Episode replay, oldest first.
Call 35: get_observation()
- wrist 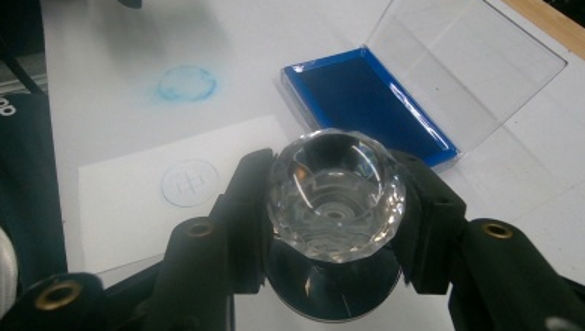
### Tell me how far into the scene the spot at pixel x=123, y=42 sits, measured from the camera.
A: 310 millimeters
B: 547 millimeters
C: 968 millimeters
A

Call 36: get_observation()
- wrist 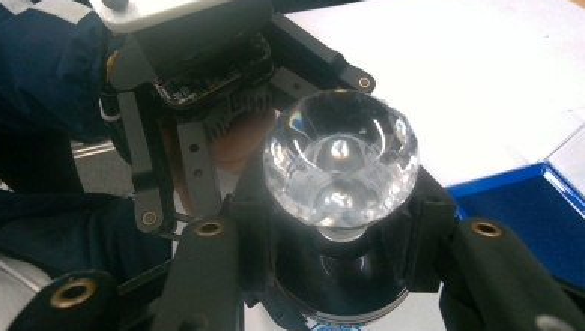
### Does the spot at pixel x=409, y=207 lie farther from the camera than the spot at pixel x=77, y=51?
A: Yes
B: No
B

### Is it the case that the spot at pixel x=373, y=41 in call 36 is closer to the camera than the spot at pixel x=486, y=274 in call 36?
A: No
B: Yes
A

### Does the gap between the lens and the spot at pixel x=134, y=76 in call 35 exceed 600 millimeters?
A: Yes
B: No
B

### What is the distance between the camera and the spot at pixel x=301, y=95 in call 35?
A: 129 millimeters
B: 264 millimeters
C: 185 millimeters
B

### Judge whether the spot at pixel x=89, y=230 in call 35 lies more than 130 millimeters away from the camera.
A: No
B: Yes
B

